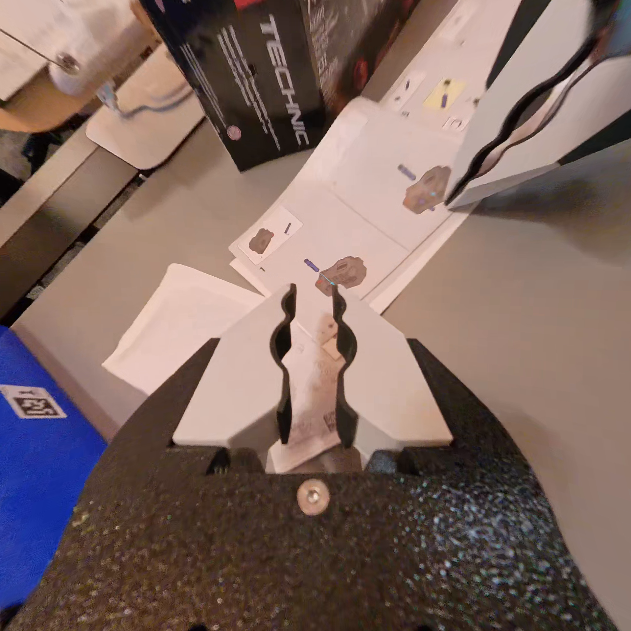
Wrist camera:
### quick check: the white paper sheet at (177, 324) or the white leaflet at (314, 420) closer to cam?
white leaflet

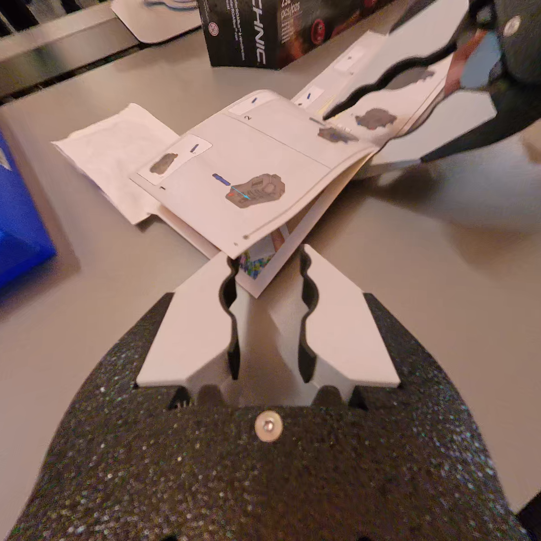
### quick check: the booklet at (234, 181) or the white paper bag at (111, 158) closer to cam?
booklet

